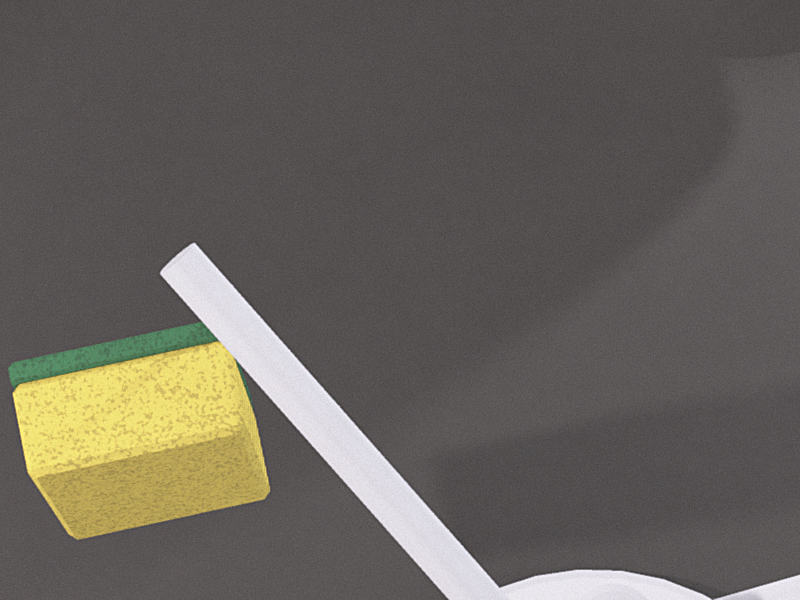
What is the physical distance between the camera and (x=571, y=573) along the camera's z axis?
3.830 ft

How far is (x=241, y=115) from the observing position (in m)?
1.223

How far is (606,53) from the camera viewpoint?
4.013ft

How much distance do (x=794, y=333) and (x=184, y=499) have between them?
24.6cm

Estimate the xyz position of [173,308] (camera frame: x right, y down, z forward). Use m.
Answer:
(-0.074, 0.003, 1.207)

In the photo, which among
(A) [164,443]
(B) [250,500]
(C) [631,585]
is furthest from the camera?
(C) [631,585]

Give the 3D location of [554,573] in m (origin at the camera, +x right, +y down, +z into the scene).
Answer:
(0.049, 0.087, 1.169)

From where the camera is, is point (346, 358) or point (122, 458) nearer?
point (122, 458)

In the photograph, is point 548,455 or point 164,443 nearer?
point 164,443

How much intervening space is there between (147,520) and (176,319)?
15.4 cm

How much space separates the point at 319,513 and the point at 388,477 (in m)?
0.233

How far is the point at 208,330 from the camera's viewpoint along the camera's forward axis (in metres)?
0.990

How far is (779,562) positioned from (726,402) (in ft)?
0.180

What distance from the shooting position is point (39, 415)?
38.80 inches

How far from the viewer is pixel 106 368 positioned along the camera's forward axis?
989 mm

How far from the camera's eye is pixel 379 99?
122.2cm

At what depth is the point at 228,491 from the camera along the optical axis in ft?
3.442

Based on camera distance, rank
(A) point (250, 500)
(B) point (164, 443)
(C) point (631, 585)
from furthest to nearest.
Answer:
(C) point (631, 585) → (A) point (250, 500) → (B) point (164, 443)

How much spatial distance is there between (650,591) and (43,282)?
0.225m

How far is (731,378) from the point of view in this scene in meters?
1.194

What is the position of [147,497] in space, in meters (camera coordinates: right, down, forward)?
(-0.071, 0.055, 1.035)

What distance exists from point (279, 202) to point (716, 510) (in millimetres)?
176

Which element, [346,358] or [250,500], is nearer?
[250,500]
